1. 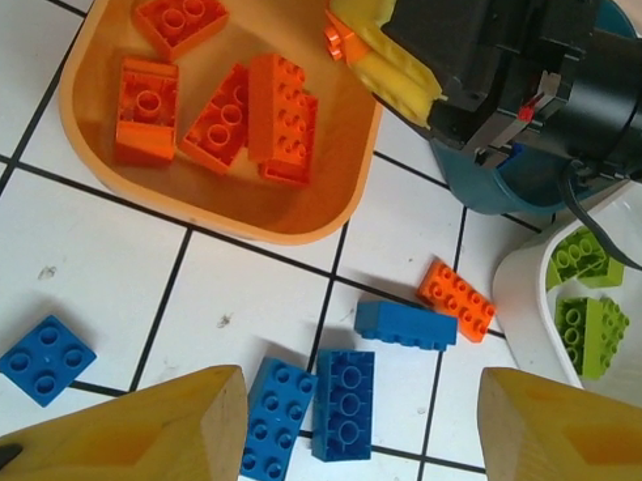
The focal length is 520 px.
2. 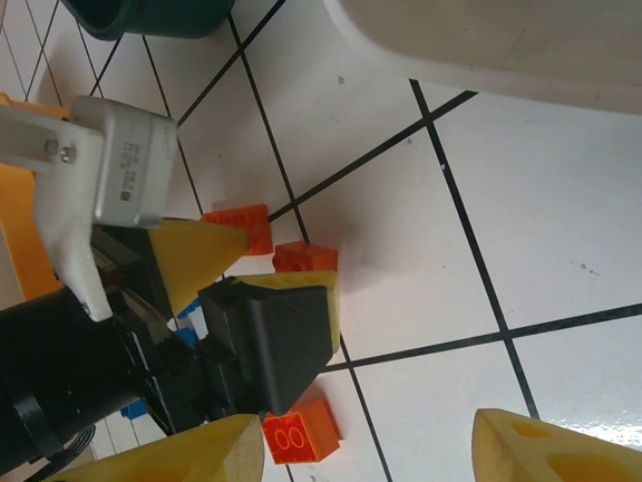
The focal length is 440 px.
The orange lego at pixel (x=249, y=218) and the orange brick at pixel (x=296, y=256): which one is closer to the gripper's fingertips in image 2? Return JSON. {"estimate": "orange brick"}
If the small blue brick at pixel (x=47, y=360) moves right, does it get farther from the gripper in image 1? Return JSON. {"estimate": false}
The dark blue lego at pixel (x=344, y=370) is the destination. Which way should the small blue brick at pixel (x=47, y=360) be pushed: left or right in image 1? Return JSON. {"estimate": "right"}
